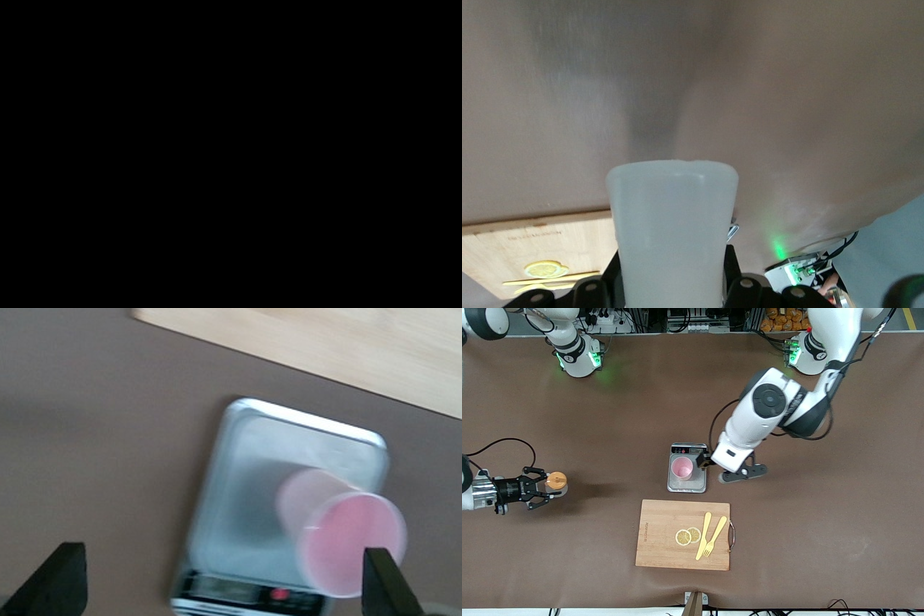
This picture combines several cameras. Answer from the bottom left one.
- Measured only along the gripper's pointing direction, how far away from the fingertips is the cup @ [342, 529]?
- 146 mm.
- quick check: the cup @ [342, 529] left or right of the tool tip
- Right.
